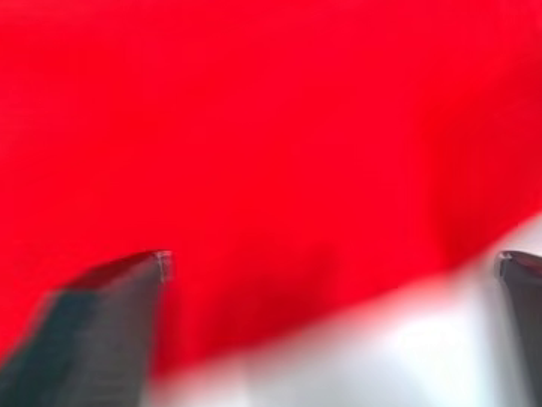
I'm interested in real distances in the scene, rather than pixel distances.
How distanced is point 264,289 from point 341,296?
0.014 metres

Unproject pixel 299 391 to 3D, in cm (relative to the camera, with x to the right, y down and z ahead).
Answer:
(0.5, 3.2, 10.0)

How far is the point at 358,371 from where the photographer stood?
100 mm

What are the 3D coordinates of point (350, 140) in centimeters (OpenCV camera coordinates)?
(1.6, -1.2, 11.4)

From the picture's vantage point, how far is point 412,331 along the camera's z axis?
0.329 feet

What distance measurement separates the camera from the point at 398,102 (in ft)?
0.381

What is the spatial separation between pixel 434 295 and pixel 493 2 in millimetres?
63

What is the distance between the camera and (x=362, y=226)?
0.107 meters

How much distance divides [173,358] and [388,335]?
0.124ft

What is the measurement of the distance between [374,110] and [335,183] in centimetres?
1.8

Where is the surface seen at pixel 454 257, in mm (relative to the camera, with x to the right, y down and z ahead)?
(32, 10, 103)

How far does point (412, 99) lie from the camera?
115 mm

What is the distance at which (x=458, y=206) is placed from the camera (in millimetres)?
104

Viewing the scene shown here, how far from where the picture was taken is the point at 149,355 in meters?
0.093

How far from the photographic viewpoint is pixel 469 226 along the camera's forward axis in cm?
10.3

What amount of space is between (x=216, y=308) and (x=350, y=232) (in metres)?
0.028

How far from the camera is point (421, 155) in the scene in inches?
4.33
